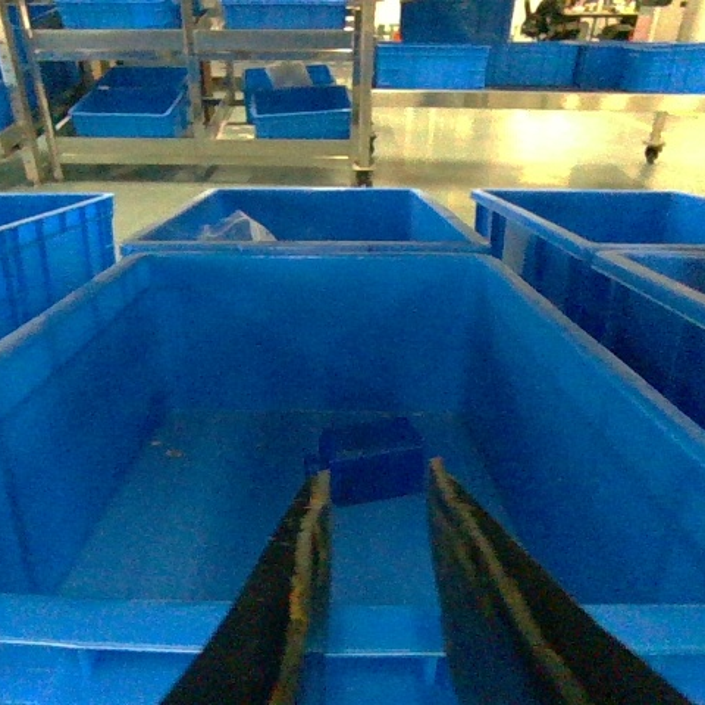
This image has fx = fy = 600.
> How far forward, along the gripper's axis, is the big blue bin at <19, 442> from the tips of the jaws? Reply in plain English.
For the fingertips to be even with the big blue bin at <19, 442>, the arm must advance 16.8 cm.
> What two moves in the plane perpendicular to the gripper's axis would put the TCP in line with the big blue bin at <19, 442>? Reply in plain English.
The alignment correction needed for the big blue bin at <19, 442> in the tool frame is 16.5 cm left and 11.9 cm down.
